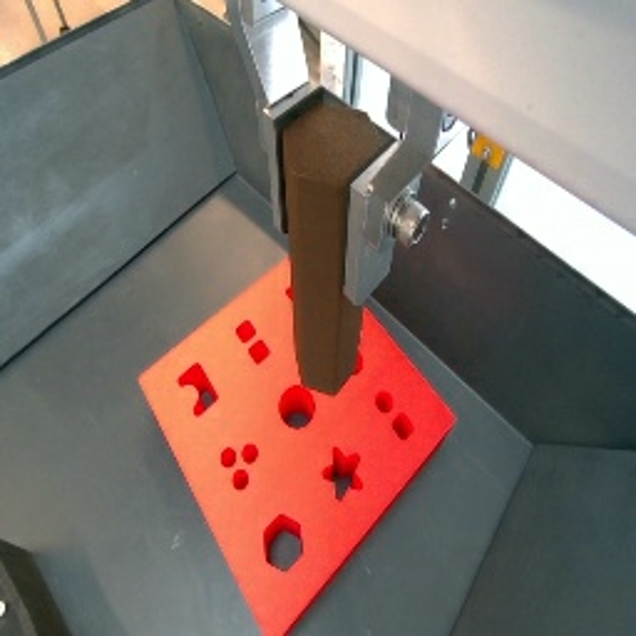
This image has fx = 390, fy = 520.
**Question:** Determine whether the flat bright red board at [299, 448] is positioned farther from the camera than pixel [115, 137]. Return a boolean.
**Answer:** false

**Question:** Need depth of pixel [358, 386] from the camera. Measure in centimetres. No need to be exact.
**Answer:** 40 cm

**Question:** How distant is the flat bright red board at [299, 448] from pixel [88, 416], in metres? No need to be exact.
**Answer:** 0.25 m

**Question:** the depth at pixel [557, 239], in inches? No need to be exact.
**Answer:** 24 in

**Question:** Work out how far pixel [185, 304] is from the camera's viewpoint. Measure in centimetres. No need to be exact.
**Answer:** 50 cm

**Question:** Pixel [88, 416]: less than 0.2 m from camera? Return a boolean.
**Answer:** false

